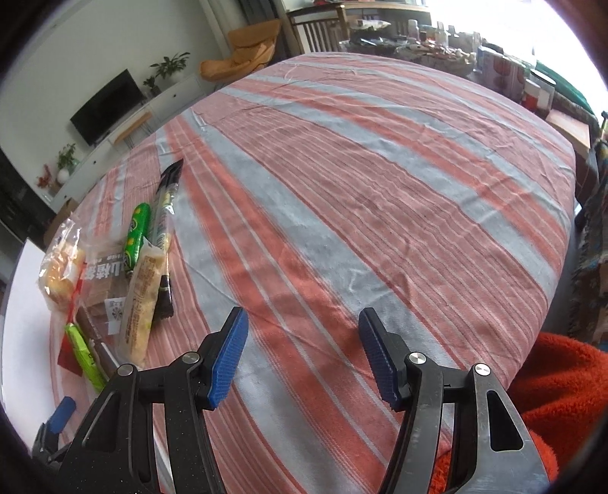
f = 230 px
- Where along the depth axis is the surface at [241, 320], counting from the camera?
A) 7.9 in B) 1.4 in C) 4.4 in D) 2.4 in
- C)
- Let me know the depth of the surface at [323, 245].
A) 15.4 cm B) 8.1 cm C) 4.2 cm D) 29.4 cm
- A)
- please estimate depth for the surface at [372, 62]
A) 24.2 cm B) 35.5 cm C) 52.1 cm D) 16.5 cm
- B)
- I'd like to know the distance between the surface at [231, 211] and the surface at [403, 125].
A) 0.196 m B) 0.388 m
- A)
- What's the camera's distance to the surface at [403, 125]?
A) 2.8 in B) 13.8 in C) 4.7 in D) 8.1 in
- D)
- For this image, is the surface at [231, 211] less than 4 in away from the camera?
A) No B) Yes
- A)
